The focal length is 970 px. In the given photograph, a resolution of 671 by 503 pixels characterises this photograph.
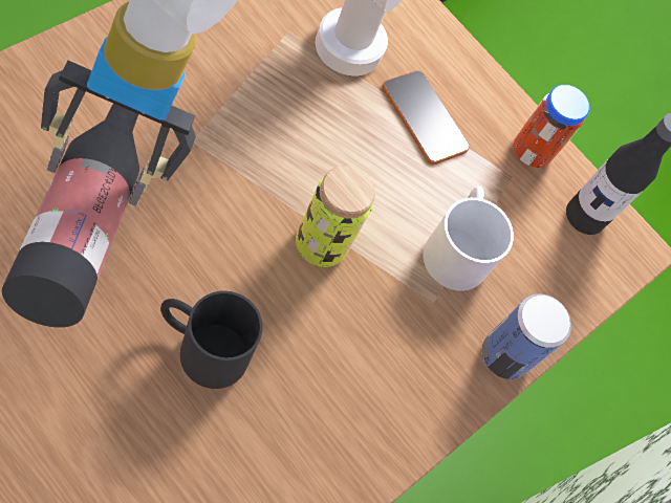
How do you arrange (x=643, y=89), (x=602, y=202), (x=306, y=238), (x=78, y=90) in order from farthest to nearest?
(x=643, y=89)
(x=602, y=202)
(x=306, y=238)
(x=78, y=90)

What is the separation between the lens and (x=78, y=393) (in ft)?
3.53

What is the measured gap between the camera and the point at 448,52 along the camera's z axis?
141.8 cm

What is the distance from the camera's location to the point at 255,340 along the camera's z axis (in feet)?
3.54

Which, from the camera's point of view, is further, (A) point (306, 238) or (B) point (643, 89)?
(B) point (643, 89)

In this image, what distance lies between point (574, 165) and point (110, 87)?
0.75 meters

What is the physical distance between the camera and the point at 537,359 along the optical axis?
1142mm

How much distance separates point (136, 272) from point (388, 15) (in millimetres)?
555

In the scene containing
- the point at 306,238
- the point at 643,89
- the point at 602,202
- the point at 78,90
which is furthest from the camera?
the point at 643,89

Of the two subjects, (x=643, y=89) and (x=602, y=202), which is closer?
(x=602, y=202)

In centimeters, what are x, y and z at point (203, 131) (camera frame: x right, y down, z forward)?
(-17.0, -15.6, 126.2)

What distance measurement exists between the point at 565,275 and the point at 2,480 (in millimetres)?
740

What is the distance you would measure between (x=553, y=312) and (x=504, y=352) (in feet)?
0.26

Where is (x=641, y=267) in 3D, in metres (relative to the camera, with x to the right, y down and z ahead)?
(0.417, 0.022, 1.329)

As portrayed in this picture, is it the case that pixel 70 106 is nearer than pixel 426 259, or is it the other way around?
pixel 70 106

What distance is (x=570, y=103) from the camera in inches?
49.89

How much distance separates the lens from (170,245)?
1.18 m

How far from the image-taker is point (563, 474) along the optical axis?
7.050 ft

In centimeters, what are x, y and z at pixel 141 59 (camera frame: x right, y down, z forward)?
(-16.1, -15.9, 80.4)

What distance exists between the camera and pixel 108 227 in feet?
3.06

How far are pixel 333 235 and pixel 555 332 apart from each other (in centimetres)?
27.7

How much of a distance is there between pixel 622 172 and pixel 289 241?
16.64 inches

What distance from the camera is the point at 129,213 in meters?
1.19
